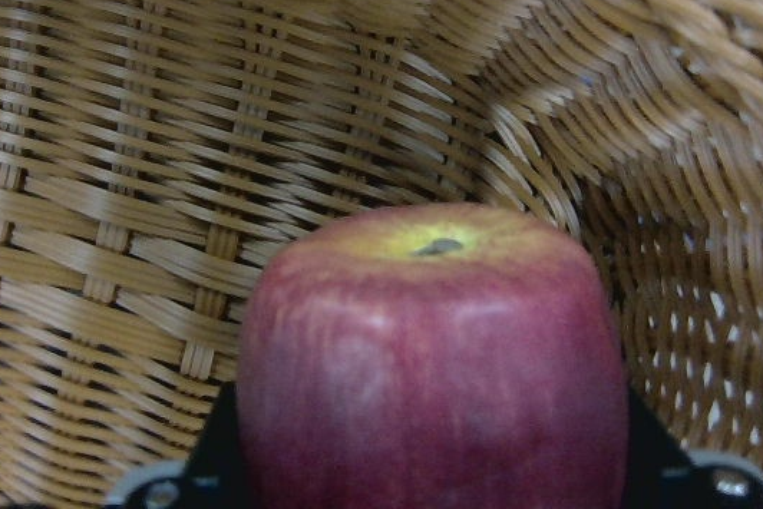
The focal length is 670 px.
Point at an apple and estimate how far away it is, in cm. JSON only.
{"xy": [430, 362], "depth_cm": 11.2}
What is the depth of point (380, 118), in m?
0.187
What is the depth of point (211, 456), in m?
0.126
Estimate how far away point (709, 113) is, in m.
0.146
